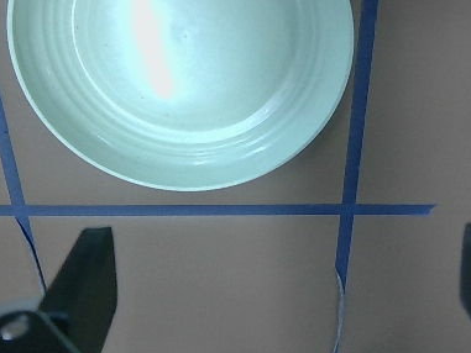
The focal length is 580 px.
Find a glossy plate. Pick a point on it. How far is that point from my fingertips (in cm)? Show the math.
Where the fingertips would meet: at (287, 237), depth ≈ 15.9 cm
Glossy plate: at (182, 25), depth ≈ 34.2 cm
Ahead = object depth − fingertip depth = 34.2 − 15.9 = 18.3 cm
Right of the fingertips ≈ -4.9 cm
Down from the fingertips ≈ -8.2 cm
Total distance = √(ahead² + right² + down²) = √(18.3² + (-4.9)² + (-8.2)²) = 20.6 cm
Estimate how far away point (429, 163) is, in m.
0.396
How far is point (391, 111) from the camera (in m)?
0.377
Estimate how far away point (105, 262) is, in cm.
13.4
